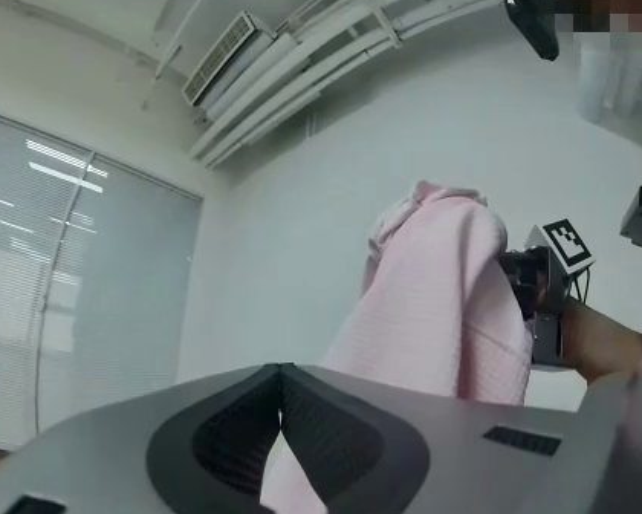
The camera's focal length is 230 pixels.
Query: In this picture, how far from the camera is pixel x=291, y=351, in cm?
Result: Around 128.9 cm.
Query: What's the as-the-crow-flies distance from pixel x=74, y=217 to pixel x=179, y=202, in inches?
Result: Around 35.8 in.
